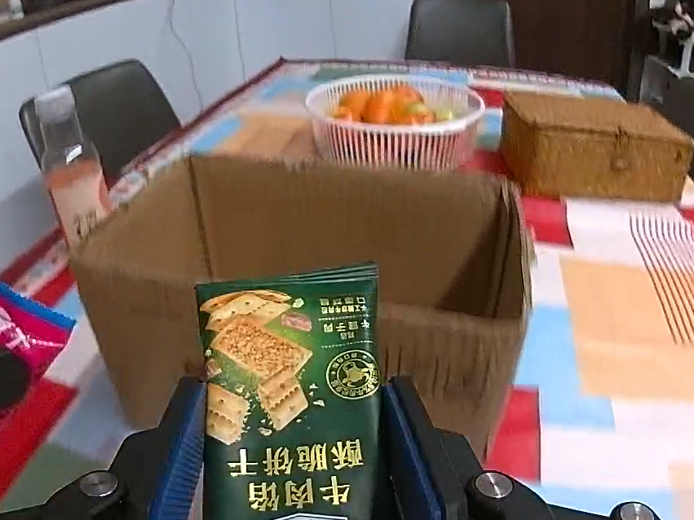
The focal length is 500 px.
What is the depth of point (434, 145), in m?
0.612
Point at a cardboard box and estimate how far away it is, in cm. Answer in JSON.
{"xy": [448, 242], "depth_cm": 33.2}
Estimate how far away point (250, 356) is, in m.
0.121
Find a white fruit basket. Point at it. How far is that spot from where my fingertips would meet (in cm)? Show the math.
Where the fingertips would meet: at (298, 393), depth ≈ 12.9 cm
White fruit basket: at (434, 147), depth ≈ 61.3 cm
Ahead = object depth - fingertip depth = 61.3 - 12.9 = 48.4 cm
Right of the fingertips ≈ 17.6 cm
Down from the fingertips ≈ -17.3 cm
Total distance = √(ahead² + right² + down²) = √(48.4² + 17.6² + (-17.3)²) = 54.3 cm
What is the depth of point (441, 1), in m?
1.614
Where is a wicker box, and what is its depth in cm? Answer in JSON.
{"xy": [565, 147], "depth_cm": 53.9}
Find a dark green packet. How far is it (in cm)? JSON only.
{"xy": [293, 393], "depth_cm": 11.5}
